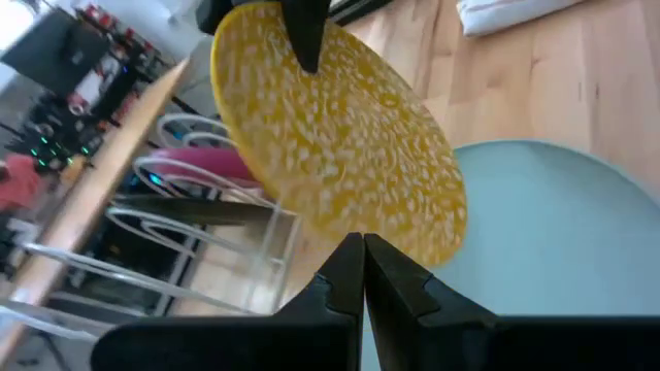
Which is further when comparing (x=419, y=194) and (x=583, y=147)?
(x=583, y=147)

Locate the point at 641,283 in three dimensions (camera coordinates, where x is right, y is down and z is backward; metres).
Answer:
(0.199, 0.061, -0.213)

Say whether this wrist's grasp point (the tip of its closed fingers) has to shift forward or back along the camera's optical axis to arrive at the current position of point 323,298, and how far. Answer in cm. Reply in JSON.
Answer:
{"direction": "back", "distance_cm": 4.6}

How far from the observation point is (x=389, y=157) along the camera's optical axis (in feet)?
0.75

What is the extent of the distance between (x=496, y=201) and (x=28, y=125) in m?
3.65

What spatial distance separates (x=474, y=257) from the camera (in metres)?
0.29

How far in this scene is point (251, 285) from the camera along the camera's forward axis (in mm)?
465

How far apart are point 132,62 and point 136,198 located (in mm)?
2715

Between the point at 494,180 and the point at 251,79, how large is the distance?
238 millimetres

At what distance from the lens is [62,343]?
3.02 meters

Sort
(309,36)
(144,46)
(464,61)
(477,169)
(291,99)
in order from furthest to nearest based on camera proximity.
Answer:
(144,46) → (464,61) → (477,169) → (309,36) → (291,99)

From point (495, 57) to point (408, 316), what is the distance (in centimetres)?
40.8

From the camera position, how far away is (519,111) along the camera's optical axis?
0.33 metres

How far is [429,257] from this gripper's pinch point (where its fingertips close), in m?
0.10

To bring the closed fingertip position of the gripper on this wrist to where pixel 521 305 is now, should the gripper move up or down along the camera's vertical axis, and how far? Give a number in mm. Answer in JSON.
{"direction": "down", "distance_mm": 69}

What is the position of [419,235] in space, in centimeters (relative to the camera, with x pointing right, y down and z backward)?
(5.3, 2.9, -20.5)

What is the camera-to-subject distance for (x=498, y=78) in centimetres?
36.7

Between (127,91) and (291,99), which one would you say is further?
(127,91)

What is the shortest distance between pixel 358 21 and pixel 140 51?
8.374ft

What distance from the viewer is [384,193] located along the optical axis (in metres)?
0.21

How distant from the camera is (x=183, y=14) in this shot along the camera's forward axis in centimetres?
447.5

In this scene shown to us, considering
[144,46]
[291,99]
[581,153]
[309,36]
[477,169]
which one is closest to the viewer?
[291,99]

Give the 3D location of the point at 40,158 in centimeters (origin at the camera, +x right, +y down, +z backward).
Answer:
(-222.5, -23.5, -251.6)

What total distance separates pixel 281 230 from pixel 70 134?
9.591ft

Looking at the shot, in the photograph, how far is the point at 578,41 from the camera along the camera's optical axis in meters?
0.33

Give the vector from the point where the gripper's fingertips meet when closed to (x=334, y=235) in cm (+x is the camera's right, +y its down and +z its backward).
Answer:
(-0.9, 0.3, -5.3)

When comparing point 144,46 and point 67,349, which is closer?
point 144,46
